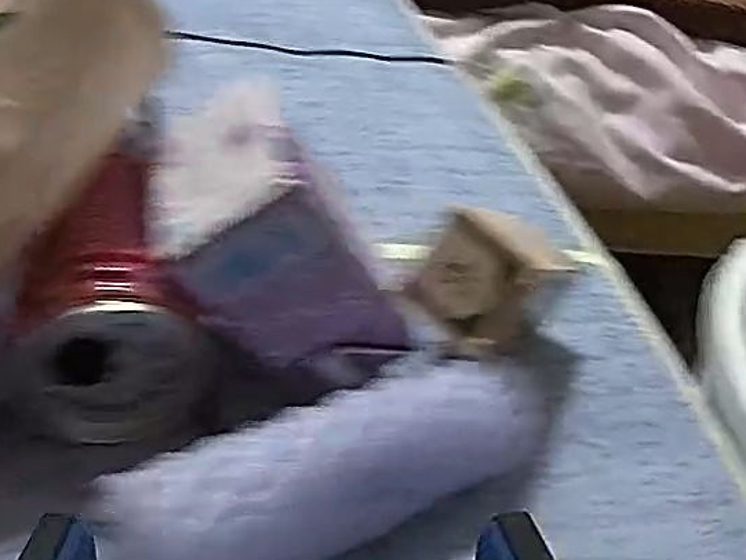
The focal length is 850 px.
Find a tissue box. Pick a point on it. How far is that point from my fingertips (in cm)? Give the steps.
Where the fingertips would meet: pixel (292, 532), depth ≈ 13.1 cm
Tissue box: pixel (251, 236), depth ≈ 18.8 cm
Forward = object depth - fingertip depth = 18.8 - 13.1 = 5.7 cm
Right of the fingertips ≈ -0.9 cm
Down from the fingertips ≈ -5.1 cm
Total distance = sqrt(forward^2 + right^2 + down^2) = sqrt(5.7^2 + (-0.9)^2 + (-5.1)^2) = 7.7 cm
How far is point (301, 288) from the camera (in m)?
0.200
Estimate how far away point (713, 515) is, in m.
0.220
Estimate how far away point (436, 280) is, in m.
0.210
